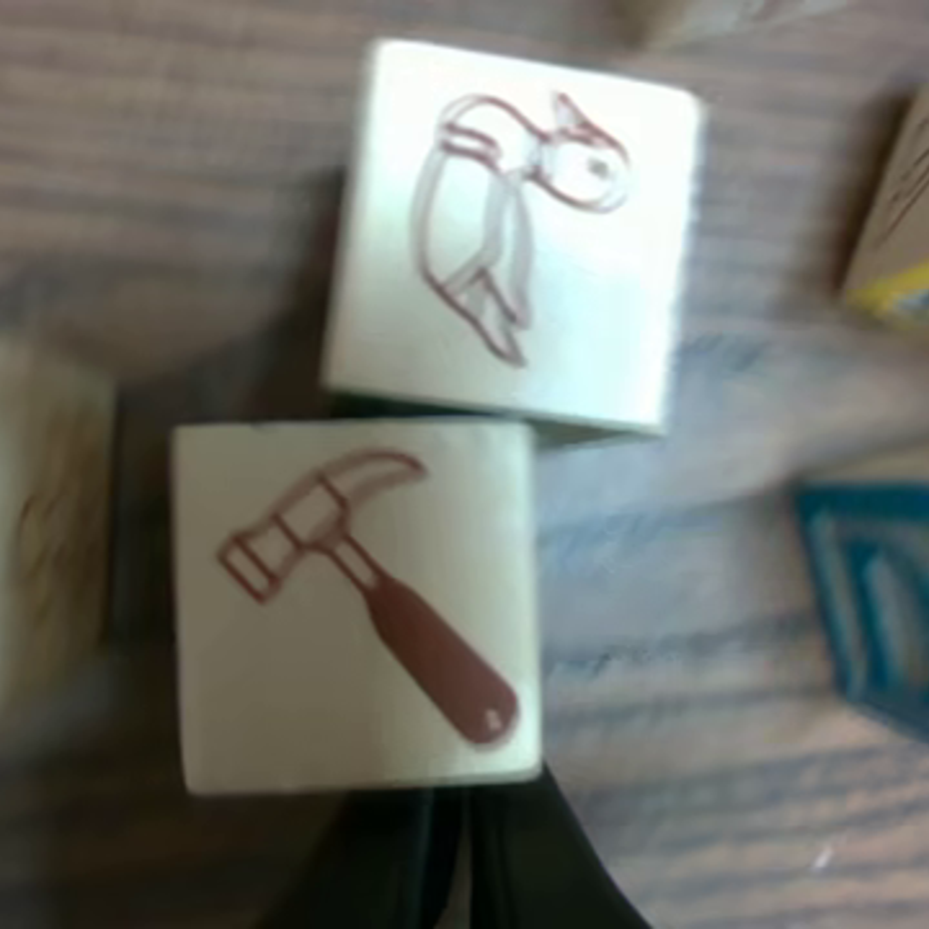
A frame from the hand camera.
Determine the physical width of the lettered cube @ (x=522, y=176). Tell me briefly.
=> I'd estimate 2.8 cm.
If I'm looking through this camera, how far away is the lettered cube @ (x=522, y=176)? Tell me briefly.
=> 6.9 cm, roughly.
